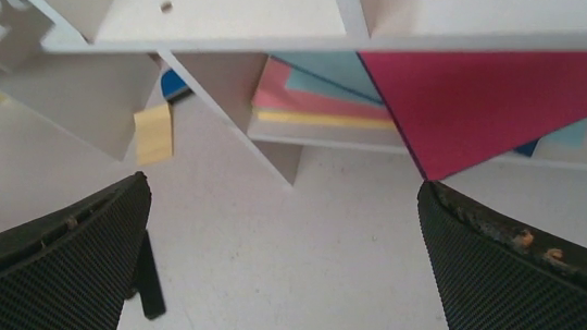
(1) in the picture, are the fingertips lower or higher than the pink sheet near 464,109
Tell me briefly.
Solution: The fingertips are lower in the picture.
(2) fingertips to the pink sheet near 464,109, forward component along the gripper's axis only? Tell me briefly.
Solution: Roughly 11.9 centimeters ahead of the tips.
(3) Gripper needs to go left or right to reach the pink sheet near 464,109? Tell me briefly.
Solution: Right, as far as I can tell.
